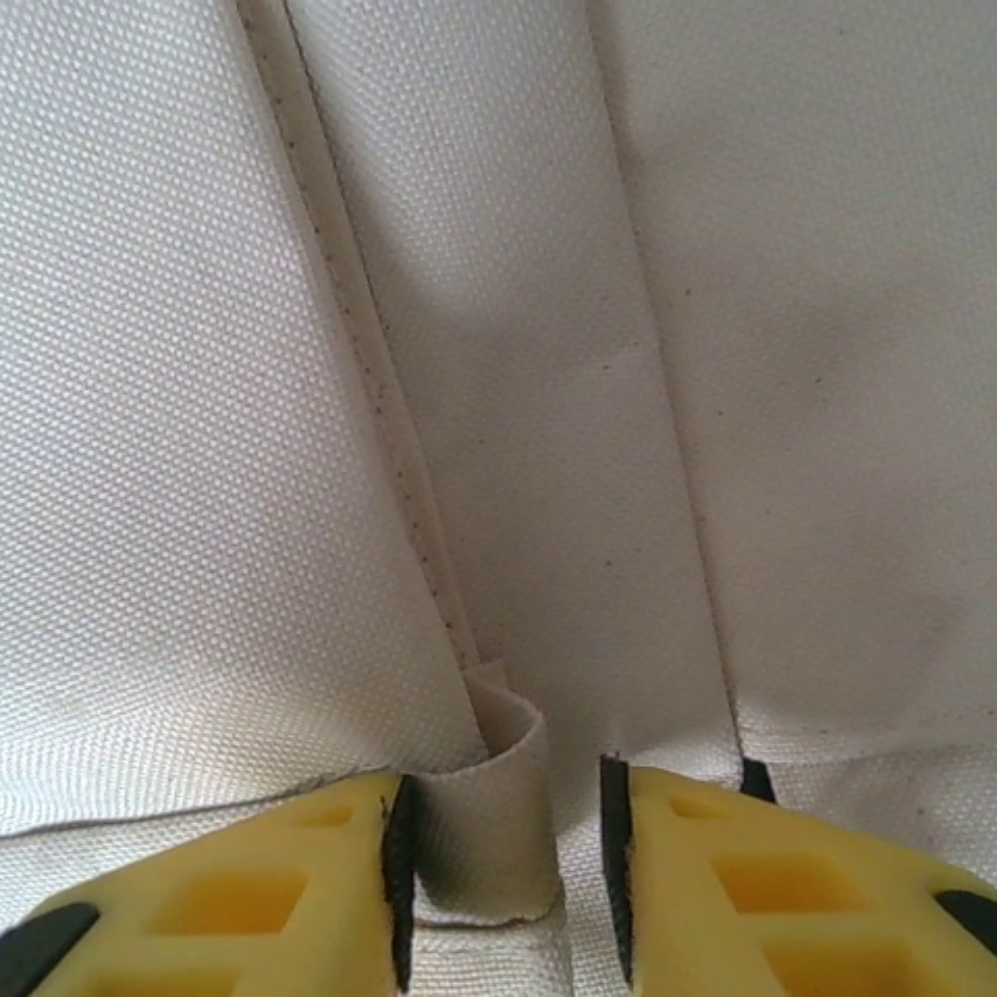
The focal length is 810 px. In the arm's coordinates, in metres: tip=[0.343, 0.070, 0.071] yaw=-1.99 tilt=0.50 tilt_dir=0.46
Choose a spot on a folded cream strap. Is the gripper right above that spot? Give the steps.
Folded cream strap: pixel (493, 831)
Going straight down, the gripper lands at: (518, 800)
Offset right in the image ≈ -0.002 m
Offset up in the image ≈ -0.004 m
Image right, in the arm's axes = (cos(yaw), sin(yaw)) = (cos(-1.99), sin(-1.99)) = (-0.407, -0.913)
Image up, in the arm's axes = (-sin(yaw), cos(yaw)) = (0.913, -0.407)
Move = offset right · image right + offset up · image up = -0.002 · (-0.407, -0.913) + (-0.004) · (0.913, -0.407) = (-0.003, 0.003) m
Goal = tip + move = (0.343, 0.070) + (-0.003, 0.003) = (0.340, 0.073) m
Length of the move = √((-0.003)² + 0.003²) = 0.004 m
Lined up (within 0.02 m)? 0.004 < 0.02, so yes
